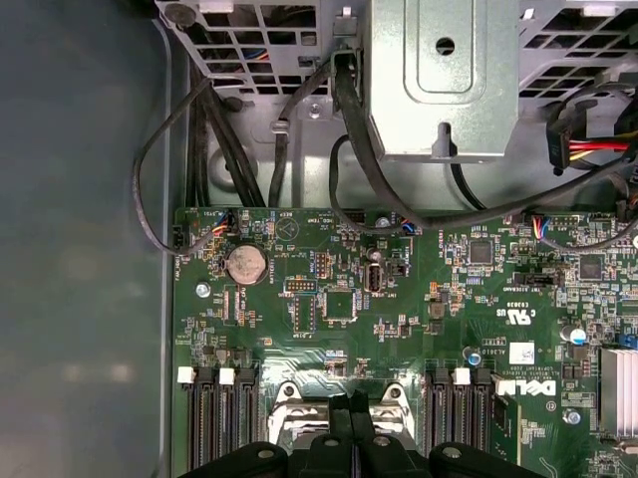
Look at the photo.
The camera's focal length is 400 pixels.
(1) Give the depth of the surface at x=218, y=107 relative to the camera. Report lengths in meters. Number only.
Solution: 0.214
(2) Is the surface at x=285, y=322 less than 0.09 m out from the lens?
Solution: No
(3) Tell me how far into the scene the surface at x=337, y=330 sits, measured from the camera. Report lengths in meters. Number only.
Solution: 0.208
(4) Compute the depth of the surface at x=592, y=284 in camera coordinates. Report lengths in meters. Number only.
Solution: 0.206
(5) What depth does the camera see the surface at x=575, y=458 at (meters)? Number only.
Solution: 0.205
